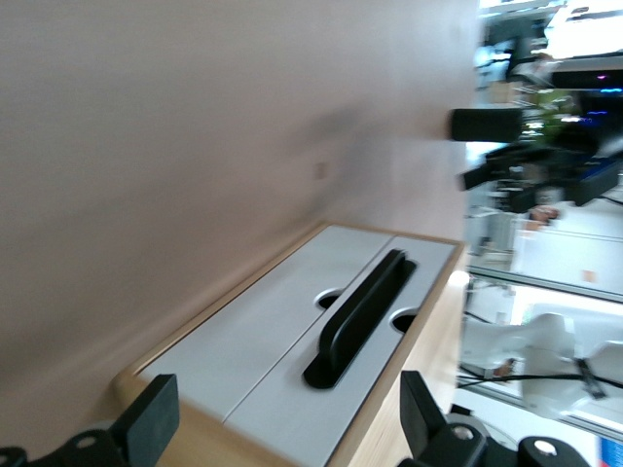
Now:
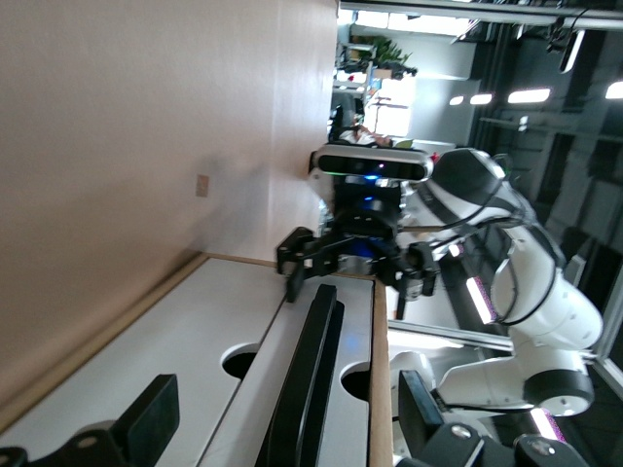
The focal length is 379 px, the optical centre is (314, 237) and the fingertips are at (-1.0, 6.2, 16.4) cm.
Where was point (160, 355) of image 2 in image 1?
[280, 292]
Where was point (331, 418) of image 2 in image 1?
[372, 340]
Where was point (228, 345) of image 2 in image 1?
[323, 289]
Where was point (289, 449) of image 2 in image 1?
[328, 346]
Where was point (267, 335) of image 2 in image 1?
[351, 284]
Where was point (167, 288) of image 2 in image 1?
[294, 249]
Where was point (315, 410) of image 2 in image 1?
[362, 333]
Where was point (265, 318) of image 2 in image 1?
[355, 272]
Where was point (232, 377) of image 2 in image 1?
[320, 309]
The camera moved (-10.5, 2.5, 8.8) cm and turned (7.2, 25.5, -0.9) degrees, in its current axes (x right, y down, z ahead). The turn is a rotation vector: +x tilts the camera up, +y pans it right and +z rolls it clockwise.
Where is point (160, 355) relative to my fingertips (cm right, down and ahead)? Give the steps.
Same point in image 1: (280, 292)
Lens distortion: small
Without the rotation = (280, 292) rotated by (-7.2, -25.5, 0.9) degrees = (84, 354)
Shift in x = 84 − 160 = -76 px
Pixels from centre = 84 − 314 = -230 px
Depth = (focal length × move right − pixels from centre × move ahead) ÷ shift = (379 × (-10.5) − (-230) × 8.8) ÷ (-76) = (-3979.5 − (-2024)) ÷ (-76) = -1955.5 ÷ (-76) = 25.7 cm
Right of the camera = (x − centre x) × depth ÷ focal length = (160 − 314) × 25.7 ÷ 379 = -10.4 cm
Down from the camera = (y − centre y) × depth ÷ focal length = (355 − 237) × 25.7 ÷ 379 = 8.0 cm
From the fingertips = (right, down, depth) − fingertips = (-10.4, 8.0, 25.7) − (-1.0, 6.2, 16.4) = (-9.4, 1.8, 9.3) cm
Between the fingers? no
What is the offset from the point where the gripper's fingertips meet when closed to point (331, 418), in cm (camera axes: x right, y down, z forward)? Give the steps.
Same point in image 1: (372, 340)
Lens distortion: small
Without the rotation = (372, 340) rotated by (-7.2, -25.5, 0.9) degrees = (196, 398)
Shift in x = 196 − 331 = -135 px
Pixels from centre = 196 − 314 = -118 px
Depth = (focal length × move right − pixels from centre × move ahead) ÷ shift = (379 × (-10.5) − (-118) × 8.8) ÷ (-135) = (-3979.5 − (-1038.4)) ÷ (-135) = -2941.1 ÷ (-135) = 21.8 cm
Right of the camera = (x − centre x) × depth ÷ focal length = (331 − 314) × 21.8 ÷ 379 = 1.0 cm
Down from the camera = (y − centre y) × depth ÷ focal length = (418 − 237) × 21.8 ÷ 379 = 10.4 cm
From the fingertips = (right, down, depth) − fingertips = (1.0, 10.4, 21.8) − (-1.0, 6.2, 16.4) = (2.0, 4.2, 5.4) cm
Between the fingers? no
